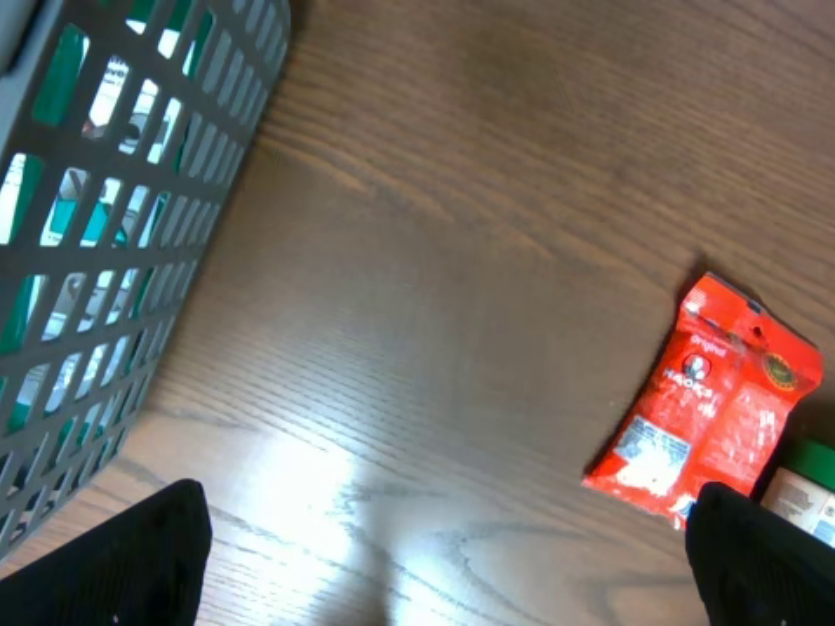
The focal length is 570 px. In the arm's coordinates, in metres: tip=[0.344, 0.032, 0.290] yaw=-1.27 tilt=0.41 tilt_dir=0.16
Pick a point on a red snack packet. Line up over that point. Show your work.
Red snack packet: at (740, 367)
Spot straight below the gripper: (415, 339)
Offset right in the picture ~ 0.215 m
Offset up in the picture ~ -0.013 m
Picture right, in the arm's axes = (cos(yaw), sin(yaw)) = (cos(-1.27), sin(-1.27)) = (0.296, -0.955)
Picture up, in the arm's axes = (-sin(yaw), cos(yaw)) = (0.955, 0.296)
Move = offset right * picture right + offset up * picture up = 0.215 * (0.296, -0.955) + (-0.013) * (0.955, 0.296) = (0.051, -0.209) m
New position = tip + move = (0.344, 0.032) + (0.051, -0.209) = (0.395, -0.177) m
Distance to move = sqrt(0.051**2 + (-0.209)**2) = 0.215 m
Already lined up (within 0.02 m)? 0.215 >= 0.02, so no
